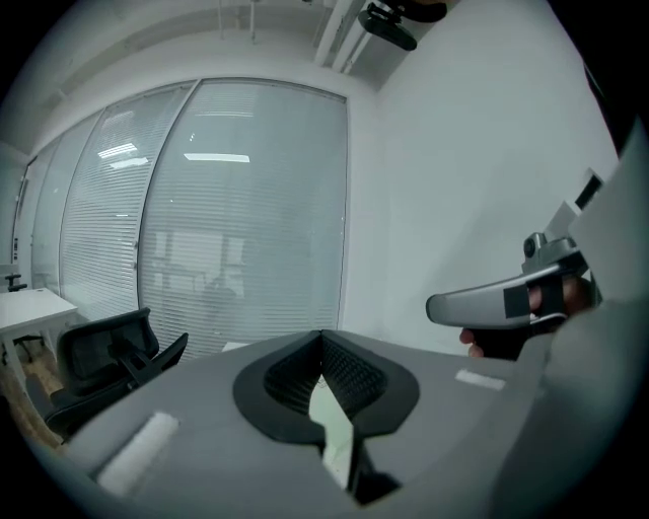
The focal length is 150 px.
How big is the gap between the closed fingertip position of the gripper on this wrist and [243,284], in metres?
0.649

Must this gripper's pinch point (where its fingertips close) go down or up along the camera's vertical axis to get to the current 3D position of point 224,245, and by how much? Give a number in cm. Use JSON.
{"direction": "up", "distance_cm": 10.4}

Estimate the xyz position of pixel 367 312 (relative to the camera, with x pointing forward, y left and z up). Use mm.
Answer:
(792, -242, -306)

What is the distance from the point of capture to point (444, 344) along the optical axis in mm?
451

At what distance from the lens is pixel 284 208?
0.700 meters

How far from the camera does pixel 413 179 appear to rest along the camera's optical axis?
66.4 centimetres

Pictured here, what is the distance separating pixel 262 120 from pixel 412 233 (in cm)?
101.8

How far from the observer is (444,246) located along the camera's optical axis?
51.1 cm

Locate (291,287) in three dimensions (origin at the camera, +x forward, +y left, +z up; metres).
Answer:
(0.706, 0.151, -0.144)

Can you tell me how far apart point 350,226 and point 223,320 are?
77.6 cm

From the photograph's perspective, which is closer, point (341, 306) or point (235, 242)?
point (235, 242)

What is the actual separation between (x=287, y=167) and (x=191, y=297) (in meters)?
0.782

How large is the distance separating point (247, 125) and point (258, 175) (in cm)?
34.5

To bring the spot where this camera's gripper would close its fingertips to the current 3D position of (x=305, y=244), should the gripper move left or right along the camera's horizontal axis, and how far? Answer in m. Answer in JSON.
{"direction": "left", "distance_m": 0.094}

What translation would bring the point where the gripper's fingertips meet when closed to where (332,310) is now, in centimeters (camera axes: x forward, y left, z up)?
(65.3, -3.7, -22.4)

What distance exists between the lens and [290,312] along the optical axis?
0.700 m

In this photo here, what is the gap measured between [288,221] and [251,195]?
0.216 metres

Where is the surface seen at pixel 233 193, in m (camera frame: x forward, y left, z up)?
(0.625, 0.420, 0.300)

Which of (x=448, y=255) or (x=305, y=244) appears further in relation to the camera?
(x=305, y=244)

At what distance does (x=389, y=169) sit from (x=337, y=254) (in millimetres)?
639

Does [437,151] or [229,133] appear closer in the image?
[437,151]

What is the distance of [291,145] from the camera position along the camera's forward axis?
70.7cm

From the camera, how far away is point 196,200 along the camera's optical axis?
1.865 ft

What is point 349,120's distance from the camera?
2.652 feet

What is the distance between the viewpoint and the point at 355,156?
0.805 metres
